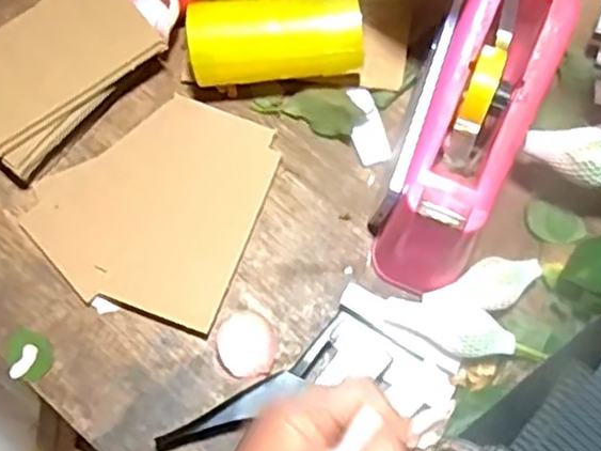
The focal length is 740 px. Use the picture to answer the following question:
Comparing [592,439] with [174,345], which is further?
[174,345]

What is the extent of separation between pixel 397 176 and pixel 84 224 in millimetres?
221

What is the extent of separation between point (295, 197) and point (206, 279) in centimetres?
8.8

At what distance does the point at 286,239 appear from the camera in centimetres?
52.0

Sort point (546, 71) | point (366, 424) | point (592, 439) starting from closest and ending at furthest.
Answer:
1. point (592, 439)
2. point (366, 424)
3. point (546, 71)

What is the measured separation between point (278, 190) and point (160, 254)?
9.3cm

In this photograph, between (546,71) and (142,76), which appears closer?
(546,71)

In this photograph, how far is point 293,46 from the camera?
0.498 meters

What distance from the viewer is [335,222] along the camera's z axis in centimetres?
52.6

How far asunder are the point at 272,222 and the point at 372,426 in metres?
0.190

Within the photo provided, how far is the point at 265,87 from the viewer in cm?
55.9

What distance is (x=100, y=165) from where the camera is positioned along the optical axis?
53.4 centimetres

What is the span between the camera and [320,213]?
52.8 centimetres

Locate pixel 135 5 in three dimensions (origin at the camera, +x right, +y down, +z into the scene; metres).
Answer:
(-0.120, -0.159, 0.536)

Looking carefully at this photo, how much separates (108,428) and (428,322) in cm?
21.9

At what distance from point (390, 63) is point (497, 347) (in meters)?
0.218

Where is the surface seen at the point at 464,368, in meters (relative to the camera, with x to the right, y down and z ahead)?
(0.107, 0.093, 0.488)

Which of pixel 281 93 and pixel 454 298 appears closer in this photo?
pixel 454 298

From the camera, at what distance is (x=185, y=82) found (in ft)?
1.809

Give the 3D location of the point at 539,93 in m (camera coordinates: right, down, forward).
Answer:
(0.151, -0.083, 0.466)

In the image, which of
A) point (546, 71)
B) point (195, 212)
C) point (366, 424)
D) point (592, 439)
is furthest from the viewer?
point (195, 212)

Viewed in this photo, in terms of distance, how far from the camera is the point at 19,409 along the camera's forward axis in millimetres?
1171

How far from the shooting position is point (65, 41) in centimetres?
52.4
